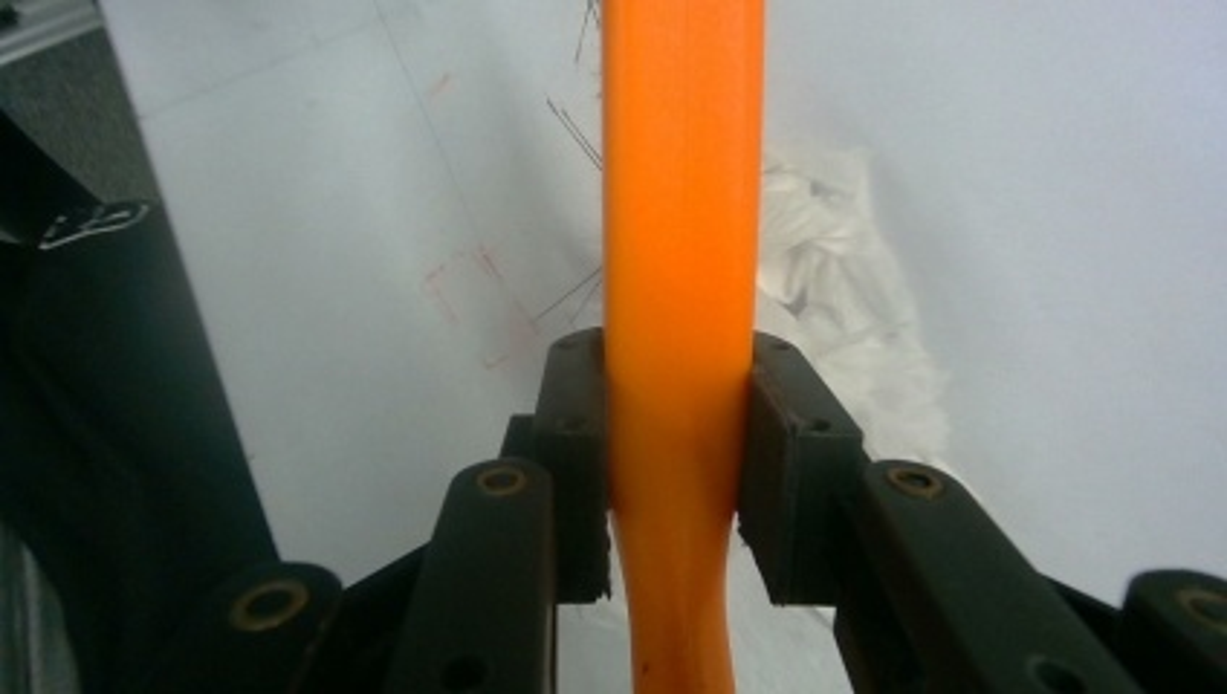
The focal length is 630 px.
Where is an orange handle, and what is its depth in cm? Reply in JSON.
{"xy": [684, 44], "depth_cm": 8.0}
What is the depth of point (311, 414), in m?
0.227
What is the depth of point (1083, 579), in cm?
21.0
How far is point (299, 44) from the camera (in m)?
0.259
